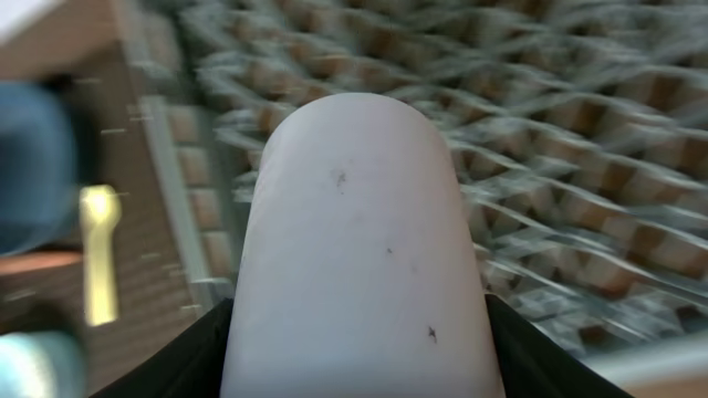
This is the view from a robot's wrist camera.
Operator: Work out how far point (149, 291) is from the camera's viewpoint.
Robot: 40.4 cm.
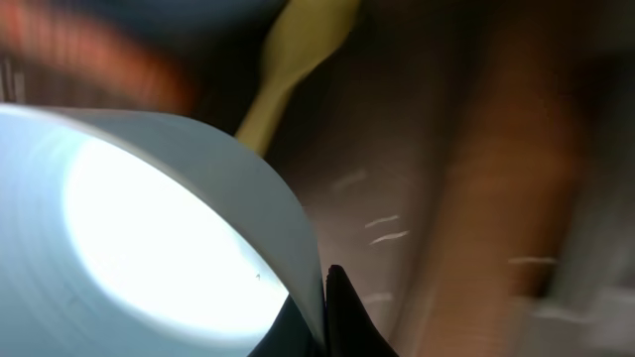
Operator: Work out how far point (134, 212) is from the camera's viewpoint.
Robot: 11.8 cm.
